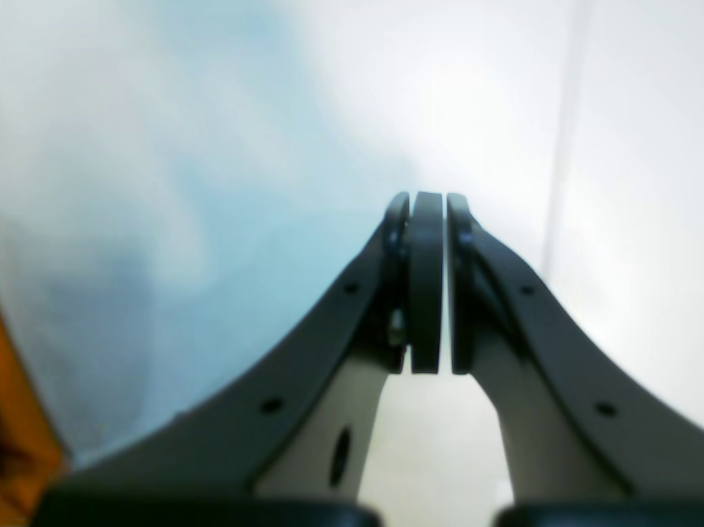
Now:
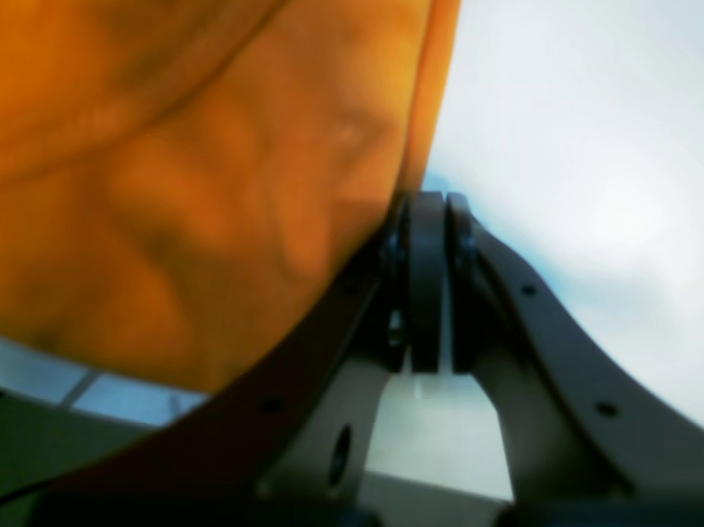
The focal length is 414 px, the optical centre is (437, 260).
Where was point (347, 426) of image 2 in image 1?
on the gripper
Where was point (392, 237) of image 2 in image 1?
on the gripper
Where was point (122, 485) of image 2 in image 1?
on the gripper
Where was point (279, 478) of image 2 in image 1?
on the gripper
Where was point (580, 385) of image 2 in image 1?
on the gripper
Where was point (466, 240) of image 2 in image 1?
on the gripper
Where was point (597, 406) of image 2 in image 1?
on the gripper
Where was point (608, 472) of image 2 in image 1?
on the gripper
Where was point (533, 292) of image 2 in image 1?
on the gripper
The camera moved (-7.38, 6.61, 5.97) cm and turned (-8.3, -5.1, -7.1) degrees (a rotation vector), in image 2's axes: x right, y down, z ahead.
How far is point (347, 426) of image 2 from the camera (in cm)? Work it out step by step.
Match in image 1: it moves with the camera, so can't triangulate
Depth by eye ≈ 7.4 cm
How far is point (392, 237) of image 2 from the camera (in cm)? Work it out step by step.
Match in image 1: it moves with the camera, so can't triangulate
Depth by eye ≈ 9.4 cm
